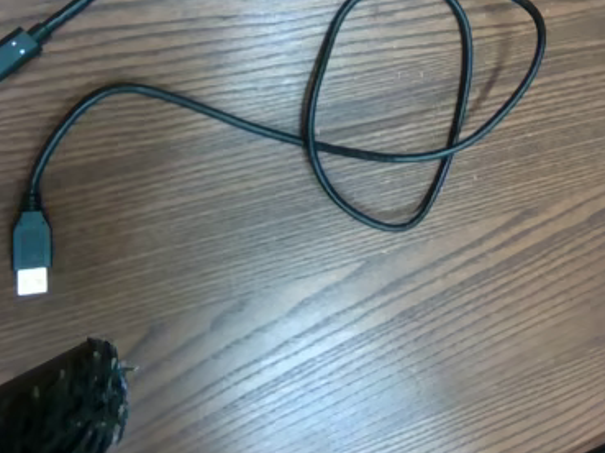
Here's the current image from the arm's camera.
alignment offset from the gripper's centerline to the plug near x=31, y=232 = left by 15.9 centimeters, down by 5.4 centimeters
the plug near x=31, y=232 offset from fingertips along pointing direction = 13.5 centimeters
